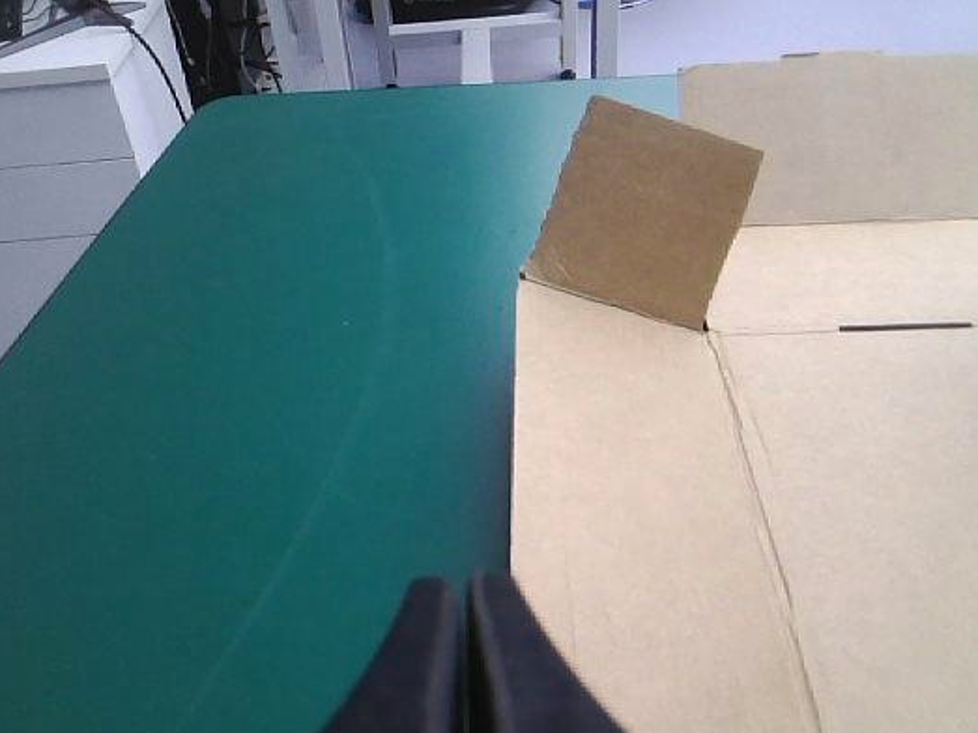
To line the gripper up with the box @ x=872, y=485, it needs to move 16.3 cm to the right.
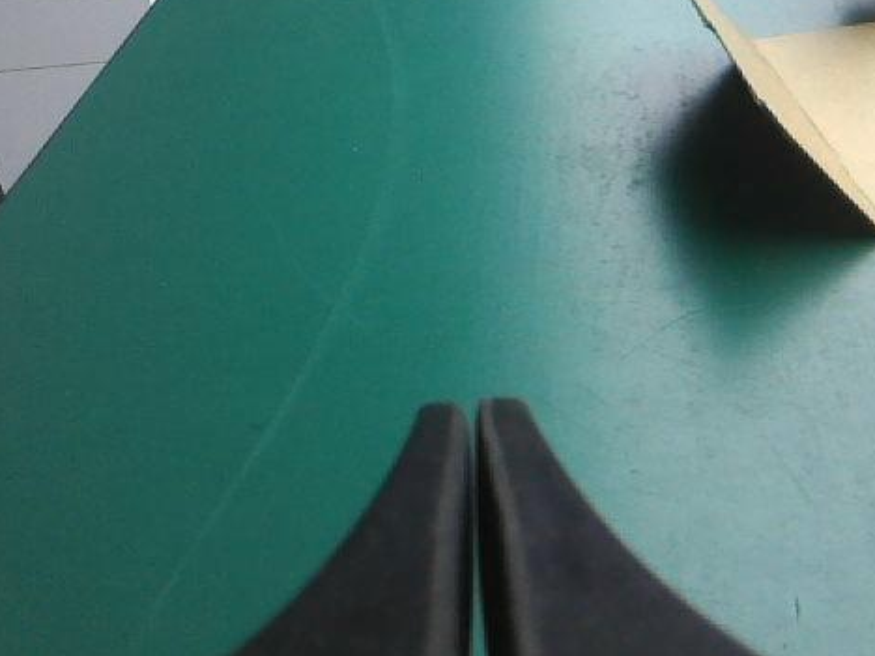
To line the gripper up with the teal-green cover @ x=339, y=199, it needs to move 5.8 cm to the left.
